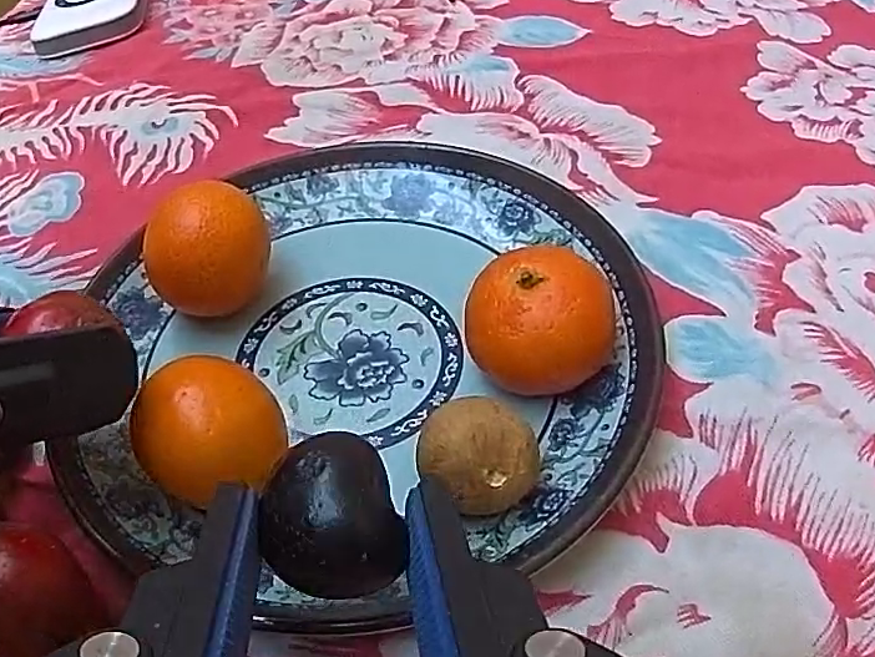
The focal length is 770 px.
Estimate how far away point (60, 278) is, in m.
0.236
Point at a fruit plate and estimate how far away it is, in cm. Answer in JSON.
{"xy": [380, 232], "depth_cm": 22.0}
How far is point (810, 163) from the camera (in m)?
0.222
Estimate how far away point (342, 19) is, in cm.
33.8
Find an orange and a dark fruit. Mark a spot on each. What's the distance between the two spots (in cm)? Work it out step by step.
Orange: pixel (539, 306), depth ≈ 15.6 cm
Dark fruit: pixel (332, 530), depth ≈ 11.5 cm
Offset in the image plane ≈ 5.5 cm
Depth offset = 15.6 - 11.5 = 4.1 cm
Distance = sqrt(offset in the image plane^2 + depth offset^2) = sqrt(5.5^2 + 4.1^2) = 6.9 cm
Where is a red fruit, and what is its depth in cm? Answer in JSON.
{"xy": [20, 599], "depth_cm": 13.0}
